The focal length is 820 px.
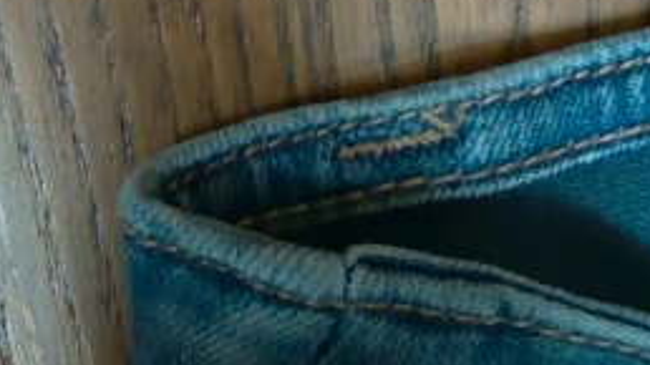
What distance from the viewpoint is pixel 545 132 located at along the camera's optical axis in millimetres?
80

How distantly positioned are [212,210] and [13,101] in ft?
0.072

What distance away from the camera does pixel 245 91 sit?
3.11 inches

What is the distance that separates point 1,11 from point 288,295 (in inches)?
1.49

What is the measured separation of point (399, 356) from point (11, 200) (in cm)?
4.2

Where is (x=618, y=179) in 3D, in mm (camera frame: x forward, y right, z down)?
(83, 28, 0)

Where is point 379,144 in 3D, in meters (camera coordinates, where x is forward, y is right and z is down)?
(0.078, 0.005, -0.003)

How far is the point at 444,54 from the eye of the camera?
80 millimetres

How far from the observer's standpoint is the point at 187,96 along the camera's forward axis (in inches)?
3.10

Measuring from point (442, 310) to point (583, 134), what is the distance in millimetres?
21

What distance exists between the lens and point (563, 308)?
3.24 inches

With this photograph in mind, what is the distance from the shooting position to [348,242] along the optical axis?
80 mm

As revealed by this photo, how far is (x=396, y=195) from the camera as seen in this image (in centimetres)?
8.0

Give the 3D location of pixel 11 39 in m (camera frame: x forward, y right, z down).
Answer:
(0.076, -0.030, -0.014)

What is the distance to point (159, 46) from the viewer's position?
78 mm

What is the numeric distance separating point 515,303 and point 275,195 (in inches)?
1.01

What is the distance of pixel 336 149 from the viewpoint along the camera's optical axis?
3.07 inches
